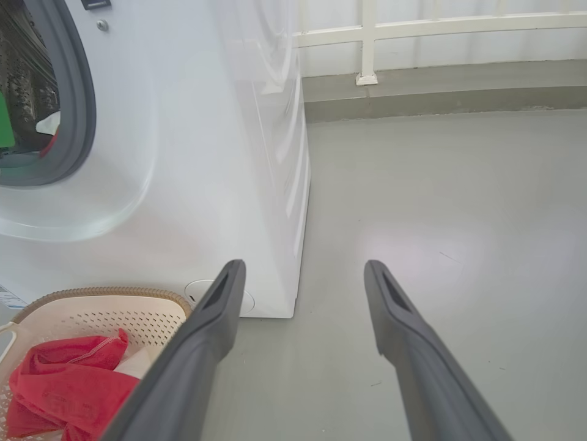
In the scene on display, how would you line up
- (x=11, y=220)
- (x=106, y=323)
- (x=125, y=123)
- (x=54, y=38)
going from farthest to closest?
(x=106, y=323)
(x=11, y=220)
(x=125, y=123)
(x=54, y=38)

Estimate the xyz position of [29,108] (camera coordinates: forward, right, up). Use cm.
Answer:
(52.1, -48.1, 20.5)

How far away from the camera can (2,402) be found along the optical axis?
35.9 cm

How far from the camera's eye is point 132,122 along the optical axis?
26.7 cm

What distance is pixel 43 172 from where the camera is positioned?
12.72 inches

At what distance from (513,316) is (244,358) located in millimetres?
408

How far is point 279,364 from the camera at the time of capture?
0.434m

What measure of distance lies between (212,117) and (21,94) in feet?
1.743

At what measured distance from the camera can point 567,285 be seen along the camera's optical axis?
1.476 ft

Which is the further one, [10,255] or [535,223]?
[535,223]

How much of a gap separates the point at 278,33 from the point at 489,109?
76.4 cm

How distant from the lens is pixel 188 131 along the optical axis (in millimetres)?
250

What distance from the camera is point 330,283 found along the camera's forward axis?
52.0cm

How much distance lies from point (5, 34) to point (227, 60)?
0.610 m

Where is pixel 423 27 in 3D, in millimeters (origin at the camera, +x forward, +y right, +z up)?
(800, 361, 536)

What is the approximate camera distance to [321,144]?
32.94 inches

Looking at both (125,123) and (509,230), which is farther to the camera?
(509,230)

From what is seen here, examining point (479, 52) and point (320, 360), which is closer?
point (320, 360)

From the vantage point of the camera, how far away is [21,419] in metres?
0.353

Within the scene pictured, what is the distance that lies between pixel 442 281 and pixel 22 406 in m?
0.623

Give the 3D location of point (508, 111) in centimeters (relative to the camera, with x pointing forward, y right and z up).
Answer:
(82.2, 61.5, 31.2)

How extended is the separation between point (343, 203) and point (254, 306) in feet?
1.068

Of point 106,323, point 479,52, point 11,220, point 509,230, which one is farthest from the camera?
point 479,52
